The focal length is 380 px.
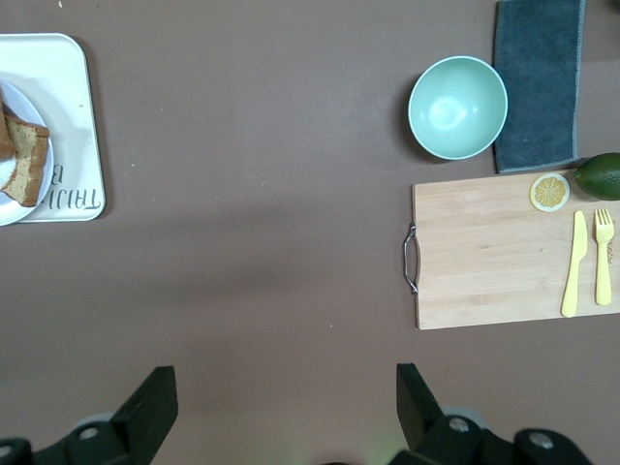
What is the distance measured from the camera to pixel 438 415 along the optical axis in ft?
0.371

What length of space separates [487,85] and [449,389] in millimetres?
485

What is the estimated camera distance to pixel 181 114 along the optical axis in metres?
0.549

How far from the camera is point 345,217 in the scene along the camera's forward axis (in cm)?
57.9

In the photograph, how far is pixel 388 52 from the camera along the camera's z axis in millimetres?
531

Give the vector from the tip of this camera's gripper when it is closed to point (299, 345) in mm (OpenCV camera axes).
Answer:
(-10, 125, 458)

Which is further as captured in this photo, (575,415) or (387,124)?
(575,415)

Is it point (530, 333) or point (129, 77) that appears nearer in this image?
point (129, 77)

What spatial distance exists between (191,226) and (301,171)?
191 millimetres

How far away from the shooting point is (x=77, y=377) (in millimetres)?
634

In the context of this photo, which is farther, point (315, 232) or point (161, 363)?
point (161, 363)

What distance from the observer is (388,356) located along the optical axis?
62.4 centimetres

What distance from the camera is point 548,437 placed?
9.4cm

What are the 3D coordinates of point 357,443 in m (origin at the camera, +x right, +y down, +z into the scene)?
(0.081, 0.369, 0.657)

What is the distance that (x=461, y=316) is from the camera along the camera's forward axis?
0.598 meters

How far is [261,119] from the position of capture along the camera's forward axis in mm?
550

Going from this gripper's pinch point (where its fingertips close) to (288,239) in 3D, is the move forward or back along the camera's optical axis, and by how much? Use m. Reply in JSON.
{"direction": "forward", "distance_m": 0.422}

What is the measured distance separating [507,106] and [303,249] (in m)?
0.347

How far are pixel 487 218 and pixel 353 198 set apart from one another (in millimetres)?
207

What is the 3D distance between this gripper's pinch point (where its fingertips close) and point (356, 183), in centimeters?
43.4

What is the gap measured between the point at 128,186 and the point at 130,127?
0.289 feet

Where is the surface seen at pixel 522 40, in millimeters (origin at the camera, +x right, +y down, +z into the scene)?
(297, -274, 523)

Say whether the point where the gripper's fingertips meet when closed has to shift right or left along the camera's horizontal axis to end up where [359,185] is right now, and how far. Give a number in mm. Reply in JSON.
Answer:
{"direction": "right", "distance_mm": 83}

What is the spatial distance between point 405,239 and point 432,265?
0.193ft

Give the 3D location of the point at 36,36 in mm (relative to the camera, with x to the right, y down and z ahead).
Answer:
(-390, -280, 526)
